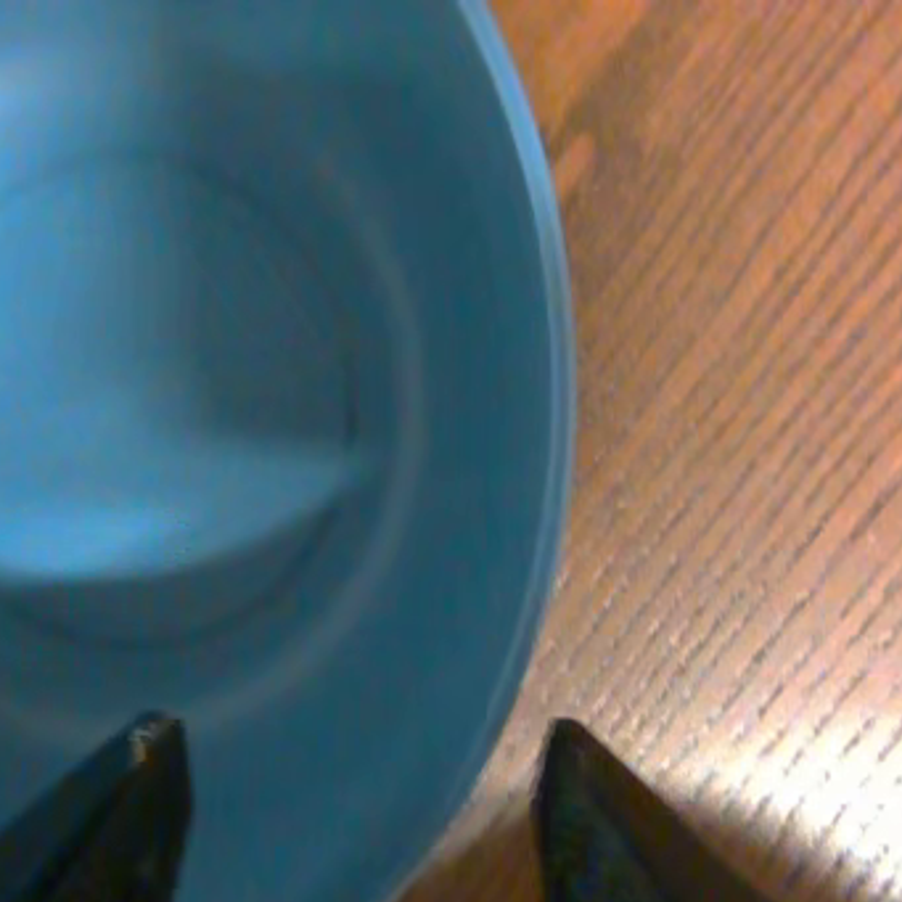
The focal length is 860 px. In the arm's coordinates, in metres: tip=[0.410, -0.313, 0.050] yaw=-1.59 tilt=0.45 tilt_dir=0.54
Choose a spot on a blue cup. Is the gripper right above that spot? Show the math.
Blue cup: at (46, 345)
Spot straight below the gripper: (432, 657)
Error right in the picture: about -0.075 m
Error up in the picture: about 0.056 m
Picture right, in the arm's axes = (cos(yaw), sin(yaw)) = (cos(-1.59), sin(-1.59)) = (-0.019, -1.000)
Picture up, in the arm's axes = (-sin(yaw), cos(yaw)) = (1.000, -0.019)
Move = error right * picture right + error up * picture up = -0.075 * (-0.019, -1.000) + 0.056 * (1.000, -0.019) = (0.057, 0.074) m
Goal = tip + move = (0.410, -0.313) + (0.057, 0.074) = (0.467, -0.239) m
Distance to move = sqrt(0.057^2 + 0.074^2) = 0.093 m
Lined up (within 0.02 m)? 0.093 >= 0.02, so no
